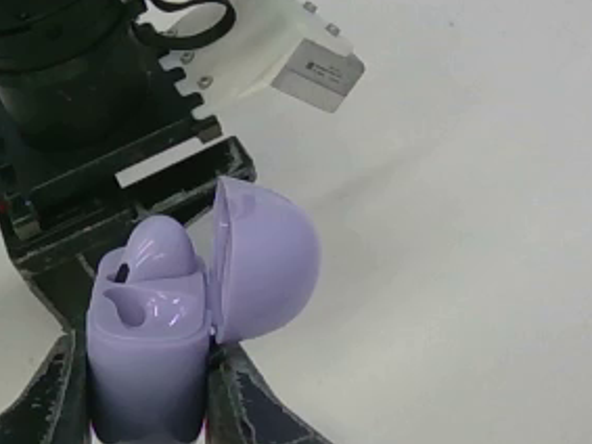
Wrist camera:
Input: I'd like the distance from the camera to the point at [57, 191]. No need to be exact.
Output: I'd estimate 29 cm.
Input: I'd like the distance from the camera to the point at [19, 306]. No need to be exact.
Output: I'd estimate 38 cm.
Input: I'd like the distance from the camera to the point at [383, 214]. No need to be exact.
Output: I'd estimate 46 cm.
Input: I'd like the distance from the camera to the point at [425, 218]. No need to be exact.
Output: I'd estimate 46 cm.
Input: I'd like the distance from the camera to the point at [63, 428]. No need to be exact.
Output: I'd estimate 9 cm.
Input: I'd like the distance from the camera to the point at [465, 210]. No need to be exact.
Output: I'd estimate 47 cm.
